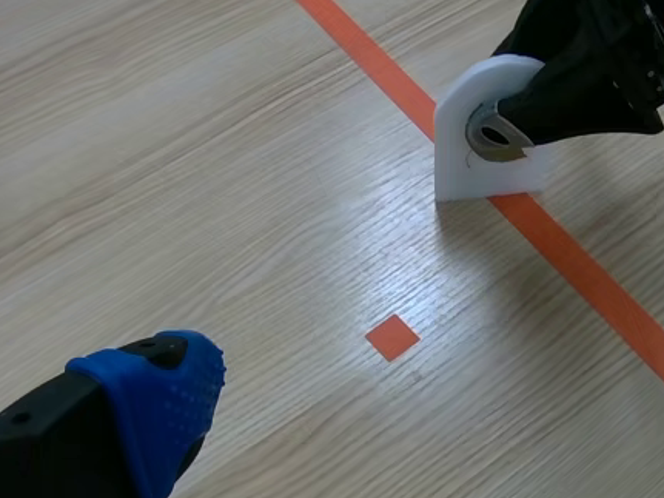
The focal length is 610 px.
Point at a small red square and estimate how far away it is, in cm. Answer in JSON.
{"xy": [390, 336], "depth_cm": 30.9}
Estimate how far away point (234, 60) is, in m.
0.39
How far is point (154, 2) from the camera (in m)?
0.42
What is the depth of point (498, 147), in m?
0.29
